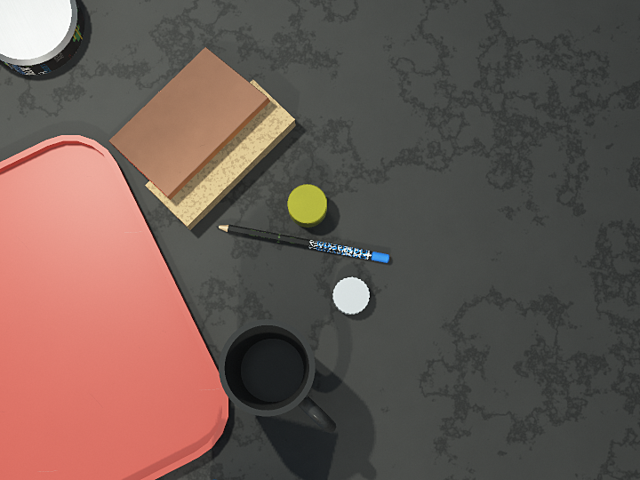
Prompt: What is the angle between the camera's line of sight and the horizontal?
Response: 82°

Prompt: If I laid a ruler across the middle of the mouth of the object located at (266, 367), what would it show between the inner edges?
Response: 6.2 centimeters

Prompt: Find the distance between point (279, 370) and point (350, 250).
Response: 11.5 centimeters

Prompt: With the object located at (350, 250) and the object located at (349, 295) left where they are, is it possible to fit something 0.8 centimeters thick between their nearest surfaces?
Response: Yes

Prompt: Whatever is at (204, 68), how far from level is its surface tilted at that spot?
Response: 24°

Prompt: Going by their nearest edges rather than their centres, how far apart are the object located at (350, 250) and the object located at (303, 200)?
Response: 1.0 centimeters

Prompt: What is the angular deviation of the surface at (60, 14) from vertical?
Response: 90°

